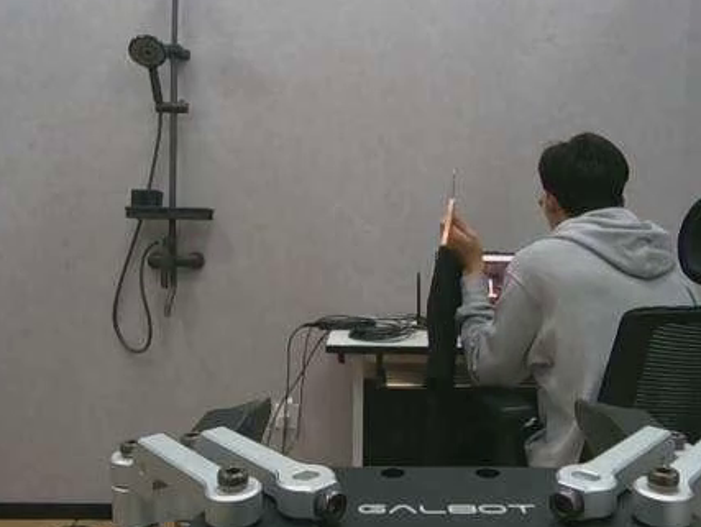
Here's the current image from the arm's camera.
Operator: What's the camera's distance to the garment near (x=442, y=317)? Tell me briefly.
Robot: It's roughly 1.20 meters from the lens.
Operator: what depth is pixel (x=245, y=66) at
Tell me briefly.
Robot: Somewhere near 1.95 meters.
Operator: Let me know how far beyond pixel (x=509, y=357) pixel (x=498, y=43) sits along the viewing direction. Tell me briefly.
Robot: About 0.79 meters further away.
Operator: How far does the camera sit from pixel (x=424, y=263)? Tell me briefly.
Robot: I'd estimate 1.98 meters.
